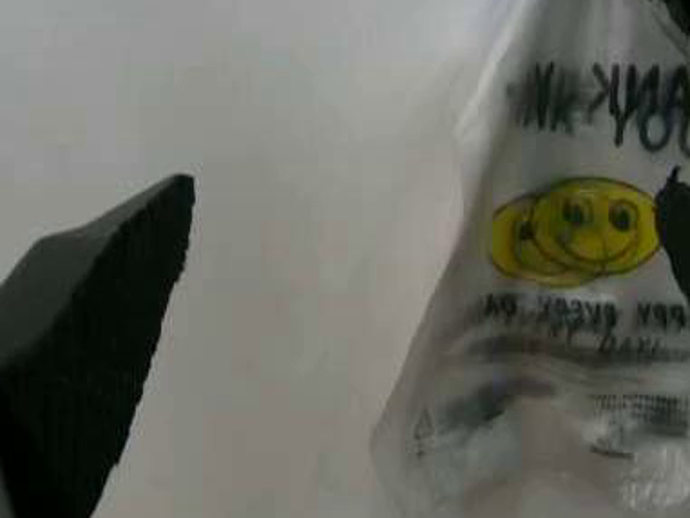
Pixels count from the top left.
**Question:** Checking: how far is pixel (314, 147) from my camera right now? Roughly is fine.
**Answer:** Roughly 46 centimeters

**Question:** What's nearer the camera in this picture, pixel (379, 500) or pixel (412, 375)?
**Answer:** Pixel (412, 375)

**Question:** What's the camera's distance to pixel (341, 279)? Roughly is fine.
**Answer:** Roughly 48 centimeters

**Question:** Guess how far pixel (631, 355) is from the lens. Roughly is fine.
**Answer:** Roughly 48 centimeters

**Question:** Determine whether pixel (437, 15) is located at a distance greater than 70 centimeters from the camera.
**Answer:** Nope

